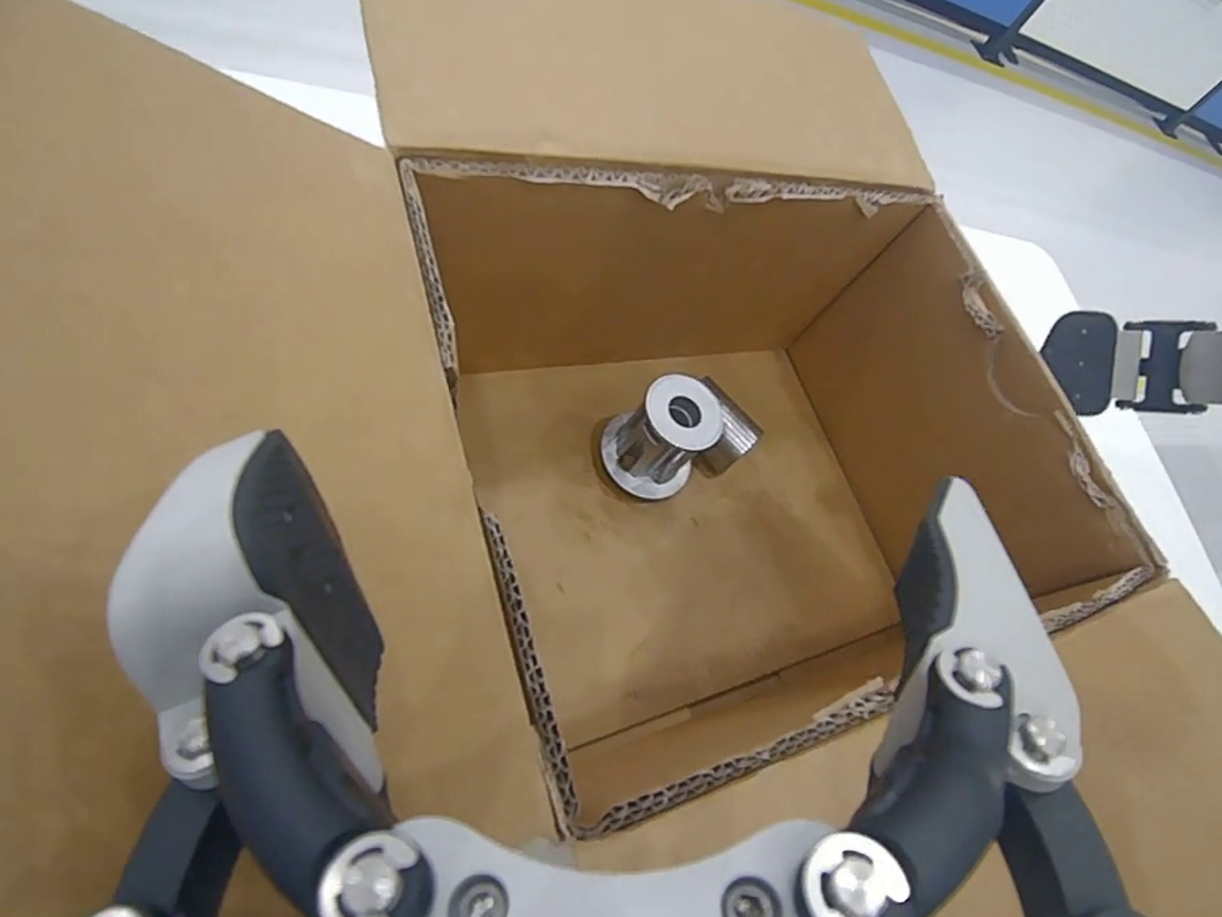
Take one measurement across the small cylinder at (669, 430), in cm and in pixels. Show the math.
Real size ≈ 7.4 cm
Edges: (616, 484), (710, 390)
Apparent size = √((710 − 616)² + (484 − 390)²) = 133 px
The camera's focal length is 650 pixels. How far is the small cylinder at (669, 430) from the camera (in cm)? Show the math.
Distance = focal length × real size / apparent size = 650 × 7.4 / 133 = 36.2 cm
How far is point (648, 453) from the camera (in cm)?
35.2
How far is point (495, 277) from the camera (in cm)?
31.0
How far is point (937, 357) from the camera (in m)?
0.373
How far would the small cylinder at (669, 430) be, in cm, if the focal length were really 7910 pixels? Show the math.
Distance = focal length × real size / apparent size = 7910 × 7.4 / 133 = 440.1 cm
